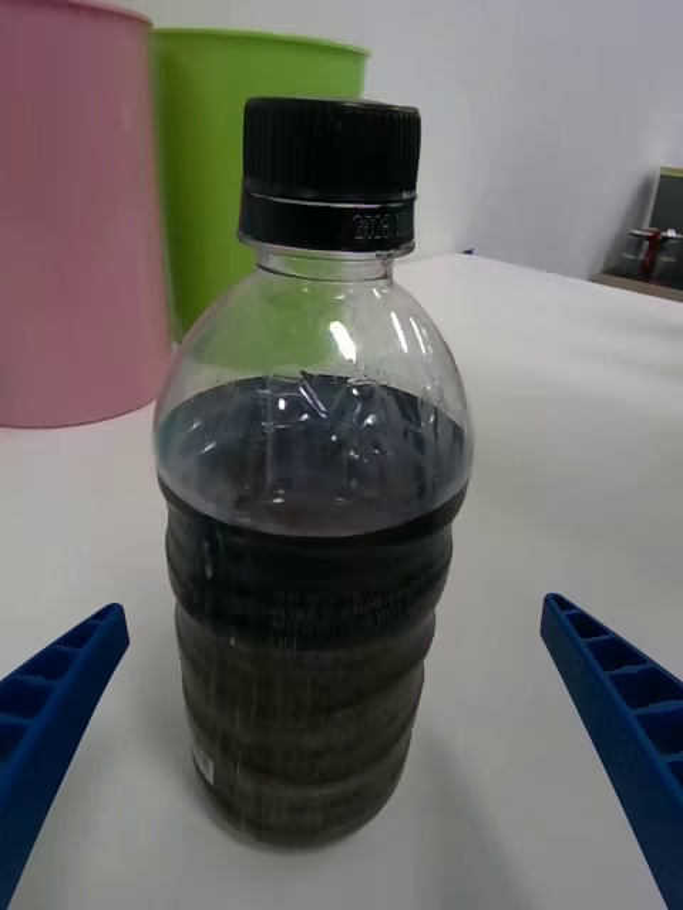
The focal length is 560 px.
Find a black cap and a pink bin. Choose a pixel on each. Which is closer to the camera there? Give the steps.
Black cap: pixel (359, 175), depth ≈ 8.5 cm
Pink bin: pixel (84, 302), depth ≈ 32.0 cm
Depths: 8.5 < 32.0
Closer to the camera: black cap
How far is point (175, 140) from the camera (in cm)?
37.2
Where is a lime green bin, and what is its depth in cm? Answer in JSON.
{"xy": [202, 93], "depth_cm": 35.1}
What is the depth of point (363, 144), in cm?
8.3
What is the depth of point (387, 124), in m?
0.084
